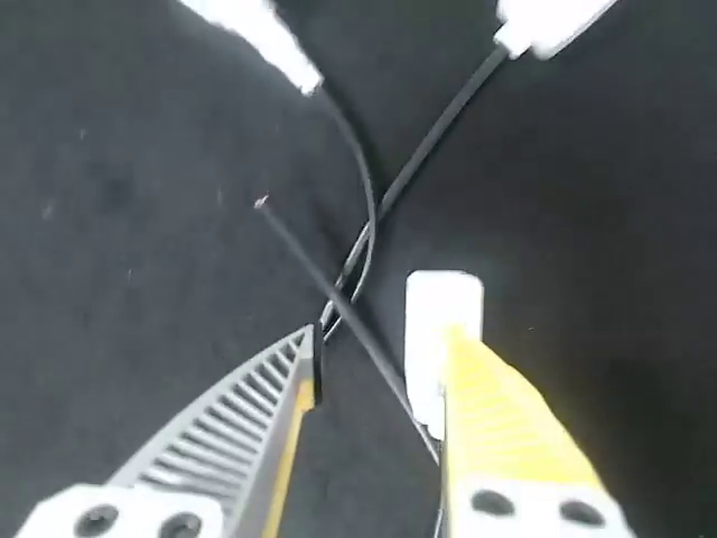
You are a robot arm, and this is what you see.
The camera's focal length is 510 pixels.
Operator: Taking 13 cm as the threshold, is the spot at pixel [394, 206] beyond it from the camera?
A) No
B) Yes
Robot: B
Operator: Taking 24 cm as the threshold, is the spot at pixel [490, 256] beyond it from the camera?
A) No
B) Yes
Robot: A
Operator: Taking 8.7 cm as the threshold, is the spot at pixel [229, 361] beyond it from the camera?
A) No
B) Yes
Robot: B
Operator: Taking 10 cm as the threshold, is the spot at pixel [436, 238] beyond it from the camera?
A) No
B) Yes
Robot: B
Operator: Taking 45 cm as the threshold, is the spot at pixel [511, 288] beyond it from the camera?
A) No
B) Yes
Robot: A
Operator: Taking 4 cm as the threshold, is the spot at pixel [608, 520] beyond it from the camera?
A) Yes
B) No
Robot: A
